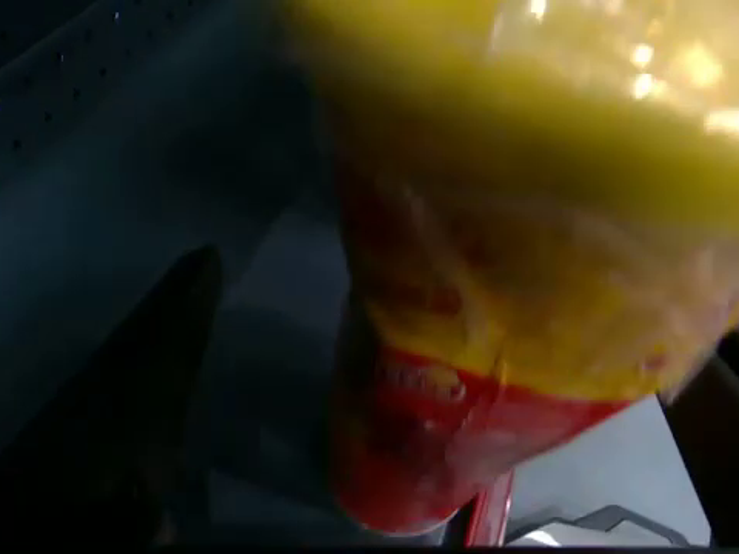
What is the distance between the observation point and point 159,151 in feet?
1.03

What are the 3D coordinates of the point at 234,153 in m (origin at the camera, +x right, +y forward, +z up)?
(-0.083, 0.320, 0.076)

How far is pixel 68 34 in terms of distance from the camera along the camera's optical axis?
31.1 cm

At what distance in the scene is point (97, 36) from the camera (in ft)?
1.09

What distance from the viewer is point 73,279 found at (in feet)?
0.85

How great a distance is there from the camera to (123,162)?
308mm

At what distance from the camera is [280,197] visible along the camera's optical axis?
30.1 centimetres

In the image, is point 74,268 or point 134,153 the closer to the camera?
point 74,268

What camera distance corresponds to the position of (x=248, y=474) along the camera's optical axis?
21.2 centimetres

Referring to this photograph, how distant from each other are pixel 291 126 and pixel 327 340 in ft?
0.52

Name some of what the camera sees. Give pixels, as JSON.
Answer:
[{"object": "can", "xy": [507, 308]}]

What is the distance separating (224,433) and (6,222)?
6.75 inches

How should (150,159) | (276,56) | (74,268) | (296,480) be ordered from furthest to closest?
(276,56), (150,159), (74,268), (296,480)

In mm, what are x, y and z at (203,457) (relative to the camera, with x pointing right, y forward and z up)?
(-69, 215, -76)

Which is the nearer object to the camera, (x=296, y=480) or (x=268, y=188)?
(x=296, y=480)

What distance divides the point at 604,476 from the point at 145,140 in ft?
1.06

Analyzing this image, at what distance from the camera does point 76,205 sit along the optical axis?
28.7 cm
